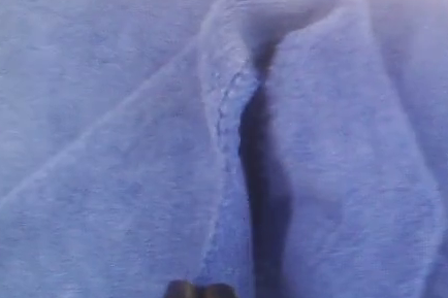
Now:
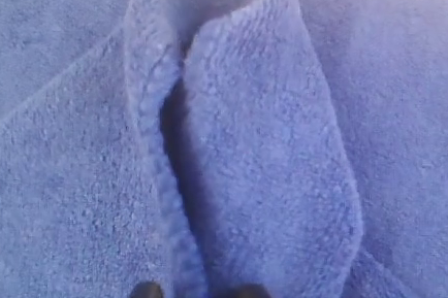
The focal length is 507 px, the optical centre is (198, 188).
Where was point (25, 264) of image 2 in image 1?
[109, 266]
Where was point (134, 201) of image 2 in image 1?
[209, 206]
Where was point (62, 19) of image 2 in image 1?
[137, 38]
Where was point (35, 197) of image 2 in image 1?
[117, 204]
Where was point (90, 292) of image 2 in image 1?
hidden
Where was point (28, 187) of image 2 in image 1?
[110, 195]
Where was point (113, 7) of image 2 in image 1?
[185, 26]
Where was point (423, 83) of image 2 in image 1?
out of view
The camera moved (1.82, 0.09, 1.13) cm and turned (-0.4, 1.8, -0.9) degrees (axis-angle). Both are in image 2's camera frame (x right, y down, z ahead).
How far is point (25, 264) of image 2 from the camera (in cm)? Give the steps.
Match in image 1: (109, 266)
Lens distortion: small
Without the rotation = (109, 266) rotated by (0.4, -1.8, 0.9) degrees = (91, 261)
Disparity in x = 91 − 25 = 66 px
Pixels from centre = 91 − 198 = -107 px
Depth = (focal length × move right − pixels from centre × move ahead) ÷ disparity = (507 × 1.82 − (-107) × 1.13) ÷ 66 = (922.74 − (-120.91)) ÷ 66 = 1043.65 ÷ 66 = 15.8 cm
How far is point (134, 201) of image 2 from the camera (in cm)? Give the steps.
Match in image 1: (209, 206)
Lens distortion: small
Without the rotation = (209, 206) rotated by (0.4, -1.8, 0.9) degrees = (193, 202)
Disparity in x = 193 − 134 = 59 px
Pixels from centre = 193 − 198 = -5 px
Depth = (focal length × move right − pixels from centre × move ahead) ÷ disparity = (507 × 1.82 − (-5) × 1.13) ÷ 59 = (922.74 − (-5.65)) ÷ 59 = 928.39 ÷ 59 = 15.7 cm
